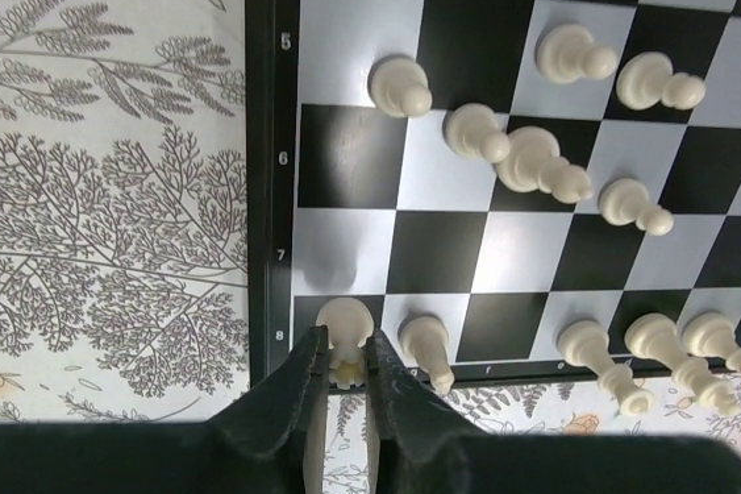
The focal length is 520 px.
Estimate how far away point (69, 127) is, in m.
0.152
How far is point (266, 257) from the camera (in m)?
0.166
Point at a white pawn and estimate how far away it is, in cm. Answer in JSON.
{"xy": [623, 202], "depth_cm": 16.8}
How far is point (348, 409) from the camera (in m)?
0.226
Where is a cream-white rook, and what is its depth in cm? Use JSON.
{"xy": [582, 343], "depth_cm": 19.6}
